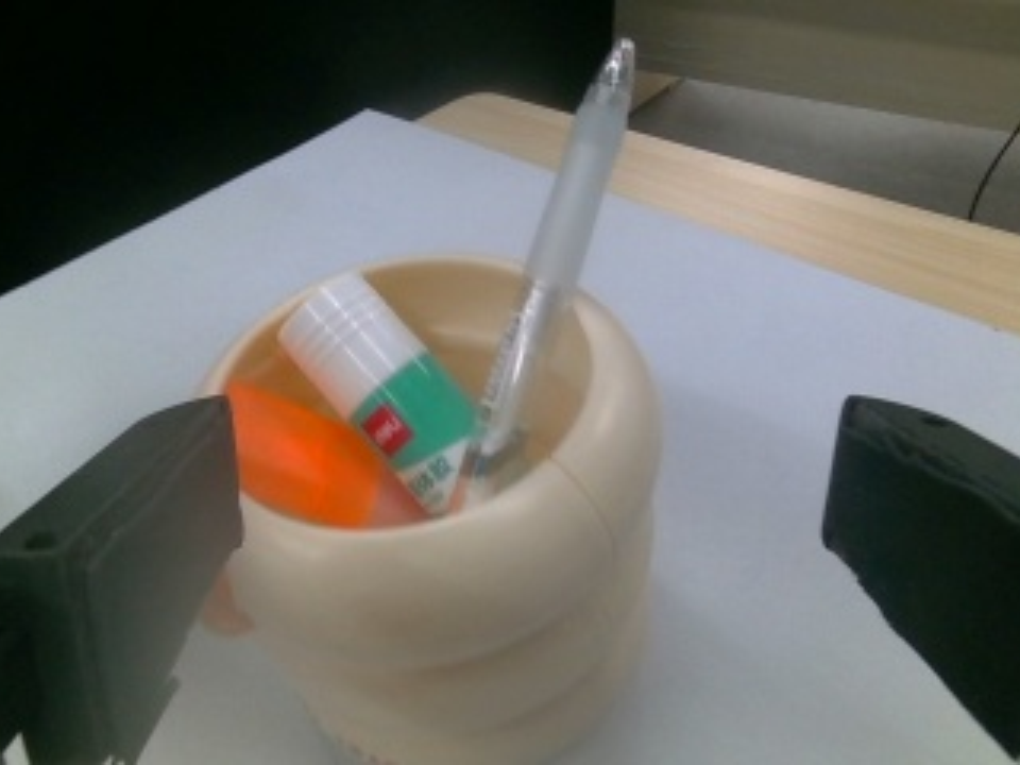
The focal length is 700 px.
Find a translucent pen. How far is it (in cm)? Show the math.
Position in the image: (492, 463)
Opposite edges: (527, 269), (576, 284)
Span in pixels = sqrt((576 - 527)^2 + (284 - 269)^2) = 51 px
Actual span ≈ 1.1 cm
Depth = focal length * actual span / span in pixels = 700 * 1.1 / 51 = 15.1 cm
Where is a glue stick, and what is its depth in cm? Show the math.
Position in the image: (352, 345)
Opposite edges: (355, 422), (429, 356)
Span in pixels = sqrt((429 - 355)^2 + (422 - 356)^2) = 99 px
Actual span ≈ 2.2 cm
Depth = focal length * actual span / span in pixels = 700 * 2.2 / 99 = 15.6 cm
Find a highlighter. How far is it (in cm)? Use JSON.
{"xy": [313, 473], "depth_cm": 15.7}
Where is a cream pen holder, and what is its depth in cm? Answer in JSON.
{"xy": [451, 629], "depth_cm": 11.6}
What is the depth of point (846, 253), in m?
0.335
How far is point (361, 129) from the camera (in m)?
0.473
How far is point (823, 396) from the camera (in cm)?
24.5
